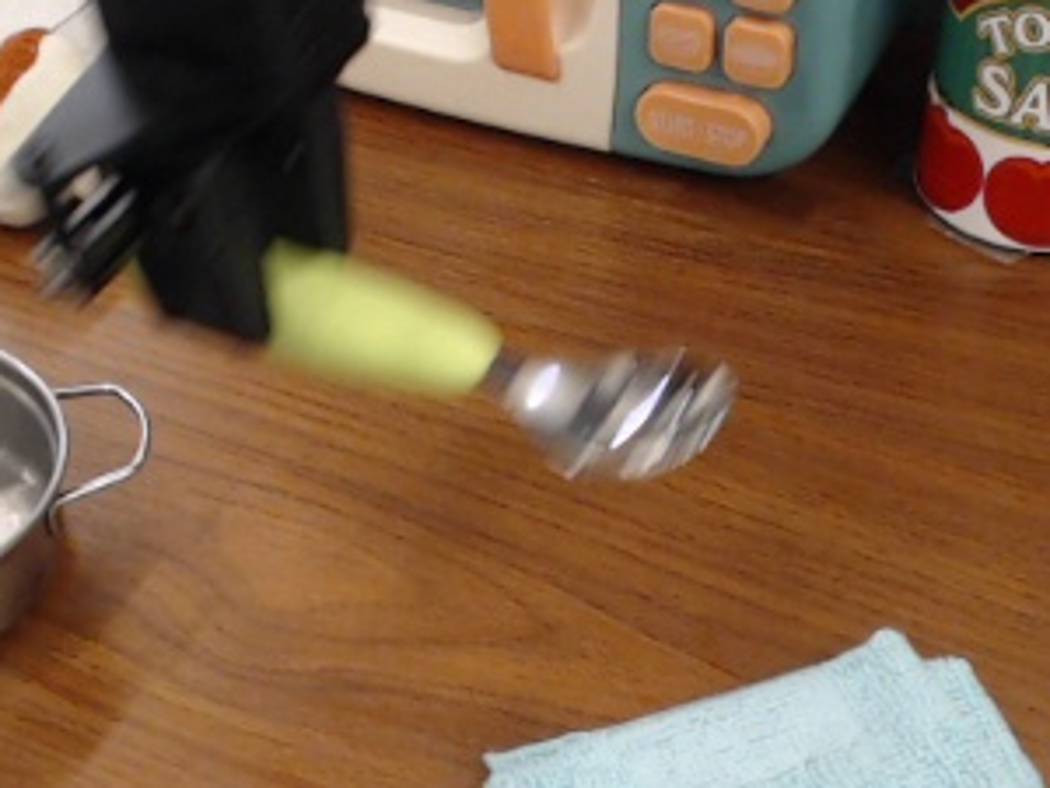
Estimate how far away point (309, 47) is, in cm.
38.9
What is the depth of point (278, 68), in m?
0.39
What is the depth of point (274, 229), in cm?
46.4
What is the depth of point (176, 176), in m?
0.41
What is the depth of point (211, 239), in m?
0.41
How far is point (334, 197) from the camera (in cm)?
44.8
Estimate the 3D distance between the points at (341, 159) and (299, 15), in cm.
6.4
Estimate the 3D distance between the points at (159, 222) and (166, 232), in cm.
0.5
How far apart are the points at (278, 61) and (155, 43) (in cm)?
2.9
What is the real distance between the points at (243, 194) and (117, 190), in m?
0.03
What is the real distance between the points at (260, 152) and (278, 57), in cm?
6.5
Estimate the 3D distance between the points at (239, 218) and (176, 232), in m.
0.01
